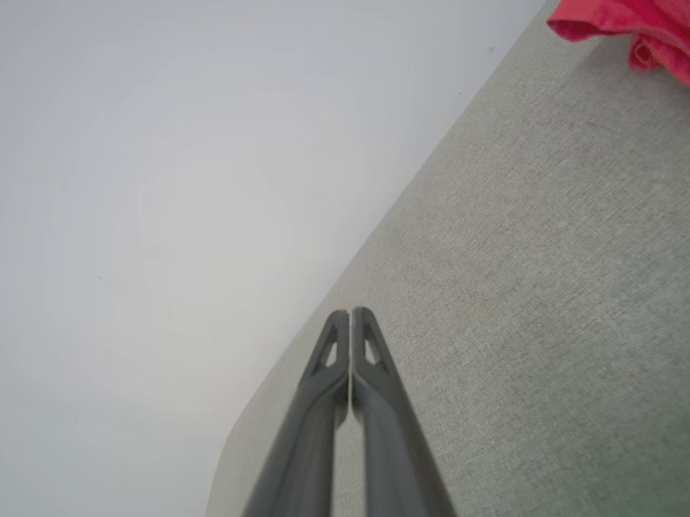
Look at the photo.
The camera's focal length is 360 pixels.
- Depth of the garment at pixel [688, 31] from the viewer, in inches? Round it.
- 5 in.
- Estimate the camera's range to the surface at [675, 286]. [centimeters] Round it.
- 14 cm.
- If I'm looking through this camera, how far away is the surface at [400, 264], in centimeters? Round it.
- 33 cm.
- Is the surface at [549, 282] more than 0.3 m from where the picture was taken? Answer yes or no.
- No.
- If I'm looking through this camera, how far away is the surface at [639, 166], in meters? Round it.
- 0.17 m.
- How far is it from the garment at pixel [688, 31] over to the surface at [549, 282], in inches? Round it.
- 5 in.
